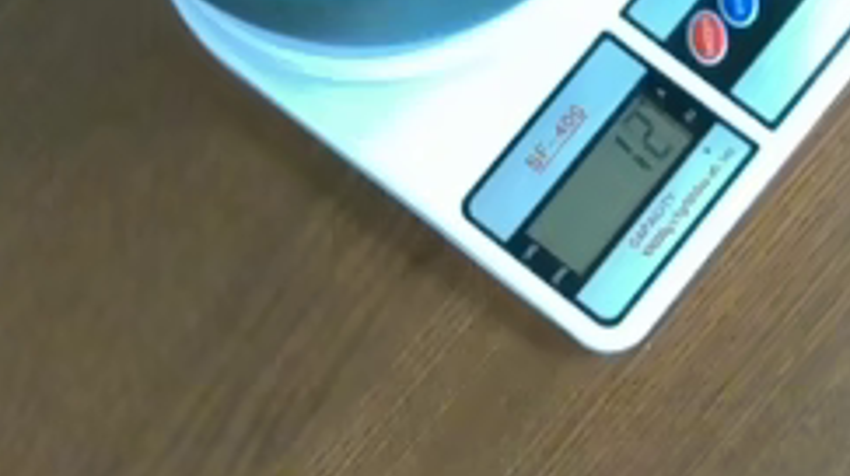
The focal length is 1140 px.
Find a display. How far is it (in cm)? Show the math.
Location: (627, 162)
Edges: (554, 253), (668, 112)
Size in pixels = √((668 − 554)² + (253 − 112)²) = 181 px
Actual size ≈ 5.2 cm
Distance from the camera = focal length × actual size ÷ size in pixels = 1140 × 5.2 ÷ 181 = 32.8 cm
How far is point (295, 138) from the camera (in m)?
0.354
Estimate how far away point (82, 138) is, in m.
0.363
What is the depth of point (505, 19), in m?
0.319
